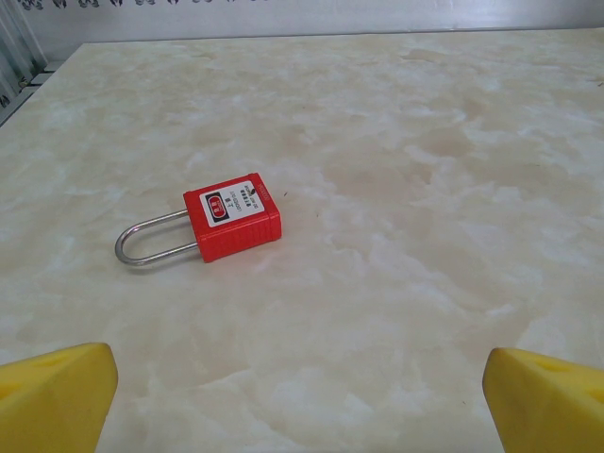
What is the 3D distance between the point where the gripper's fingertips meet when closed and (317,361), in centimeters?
7.2

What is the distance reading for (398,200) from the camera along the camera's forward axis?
8.94 inches

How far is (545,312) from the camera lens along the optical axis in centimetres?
17.3

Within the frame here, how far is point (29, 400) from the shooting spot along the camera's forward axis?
6.7 cm

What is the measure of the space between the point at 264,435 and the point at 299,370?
0.095ft

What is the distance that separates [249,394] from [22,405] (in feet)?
0.328

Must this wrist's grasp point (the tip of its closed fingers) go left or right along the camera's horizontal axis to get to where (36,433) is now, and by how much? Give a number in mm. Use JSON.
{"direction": "left", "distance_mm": 49}

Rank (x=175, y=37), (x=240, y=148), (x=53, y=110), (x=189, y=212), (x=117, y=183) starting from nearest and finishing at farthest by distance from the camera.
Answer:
(x=189, y=212), (x=117, y=183), (x=240, y=148), (x=53, y=110), (x=175, y=37)

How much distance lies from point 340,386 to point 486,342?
69 millimetres

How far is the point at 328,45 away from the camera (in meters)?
0.382

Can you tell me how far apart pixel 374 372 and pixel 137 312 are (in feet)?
0.378

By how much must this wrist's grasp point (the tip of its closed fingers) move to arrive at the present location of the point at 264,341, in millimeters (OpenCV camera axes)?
(-15, 17, 75)

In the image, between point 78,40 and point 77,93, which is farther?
point 78,40

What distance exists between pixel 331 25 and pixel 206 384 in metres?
0.382

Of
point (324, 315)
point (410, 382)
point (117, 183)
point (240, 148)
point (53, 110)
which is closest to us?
point (410, 382)

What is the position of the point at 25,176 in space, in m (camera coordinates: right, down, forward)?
(-0.189, -0.038, 0.257)

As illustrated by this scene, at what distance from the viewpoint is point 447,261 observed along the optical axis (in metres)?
0.195

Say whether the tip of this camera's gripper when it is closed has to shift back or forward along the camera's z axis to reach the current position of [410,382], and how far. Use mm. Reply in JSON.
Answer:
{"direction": "forward", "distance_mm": 60}

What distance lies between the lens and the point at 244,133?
281 mm

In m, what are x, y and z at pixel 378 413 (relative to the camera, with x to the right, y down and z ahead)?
(0.033, 0.073, 0.147)

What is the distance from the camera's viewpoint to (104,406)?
3.61 inches

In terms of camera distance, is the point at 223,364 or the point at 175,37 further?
the point at 175,37

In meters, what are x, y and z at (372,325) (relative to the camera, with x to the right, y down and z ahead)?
(0.036, 0.044, 0.173)

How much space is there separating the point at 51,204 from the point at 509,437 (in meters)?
0.264

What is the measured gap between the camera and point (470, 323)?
6.74 inches

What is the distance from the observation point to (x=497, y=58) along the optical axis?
0.350 m

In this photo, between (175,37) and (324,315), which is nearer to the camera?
(324,315)
